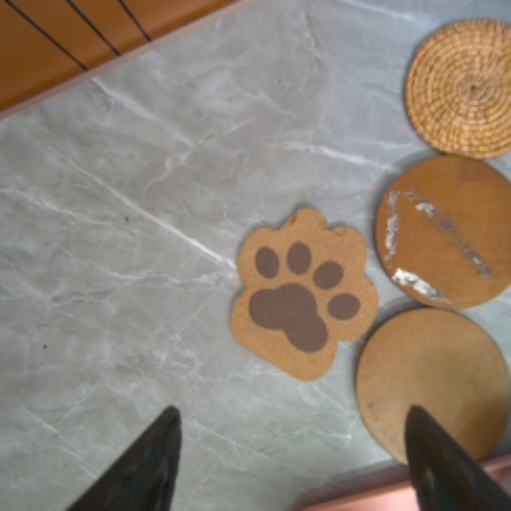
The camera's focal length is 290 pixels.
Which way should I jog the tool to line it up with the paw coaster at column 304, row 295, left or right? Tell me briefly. right
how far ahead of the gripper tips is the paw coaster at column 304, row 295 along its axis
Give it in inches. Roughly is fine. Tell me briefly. Estimated 5 inches.
